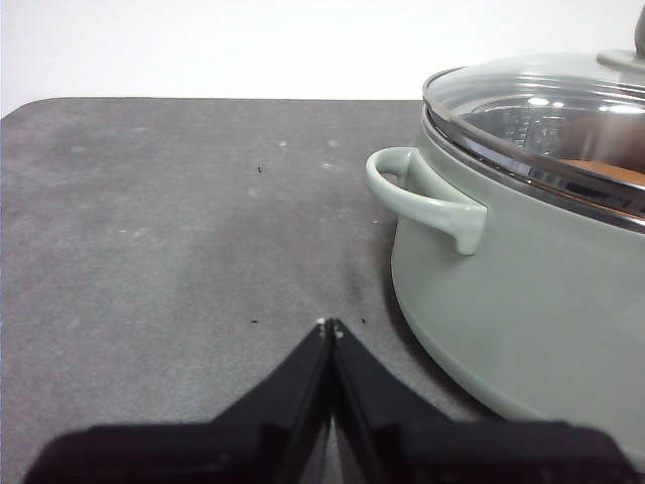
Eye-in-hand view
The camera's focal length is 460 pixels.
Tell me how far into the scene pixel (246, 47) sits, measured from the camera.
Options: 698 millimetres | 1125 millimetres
698 millimetres
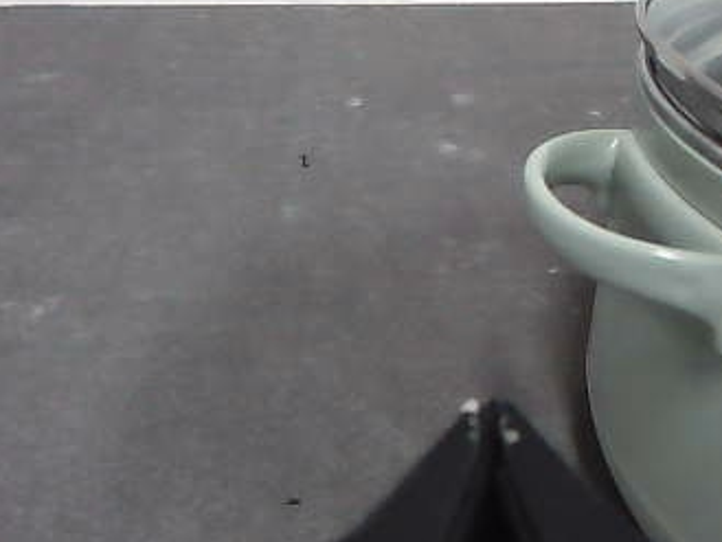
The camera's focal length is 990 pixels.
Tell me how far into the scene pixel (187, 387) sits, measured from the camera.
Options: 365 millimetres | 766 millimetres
365 millimetres
